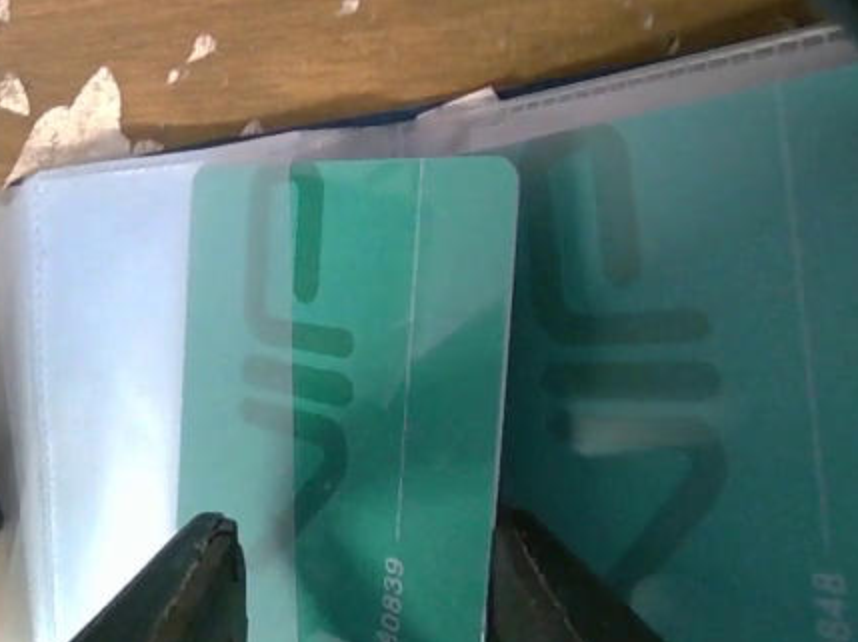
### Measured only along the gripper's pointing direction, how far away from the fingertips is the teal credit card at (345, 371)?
Approx. 0.011 meters

